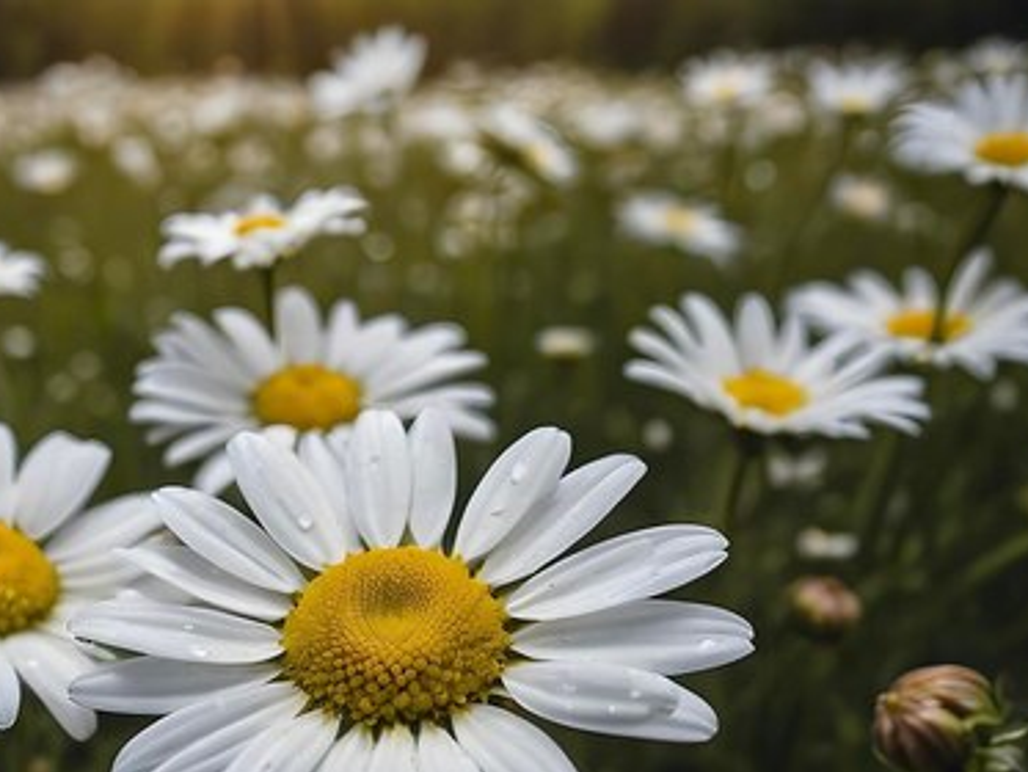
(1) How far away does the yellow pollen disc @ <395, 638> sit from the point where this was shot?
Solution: 145 mm from the camera.
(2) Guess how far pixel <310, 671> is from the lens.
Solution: It's about 146 mm away.
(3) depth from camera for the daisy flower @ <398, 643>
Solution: Depth: 144 mm.
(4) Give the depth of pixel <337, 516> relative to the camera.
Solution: 159 mm from the camera.
